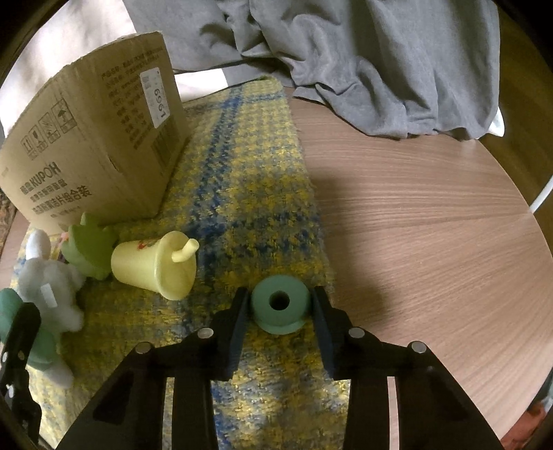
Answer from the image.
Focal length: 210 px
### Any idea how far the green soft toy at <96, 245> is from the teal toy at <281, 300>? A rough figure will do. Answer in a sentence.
The straight-line distance between the green soft toy at <96, 245> and the teal toy at <281, 300> is 150 mm.

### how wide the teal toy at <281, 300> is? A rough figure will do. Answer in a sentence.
The estimated width of the teal toy at <281, 300> is 32 mm.

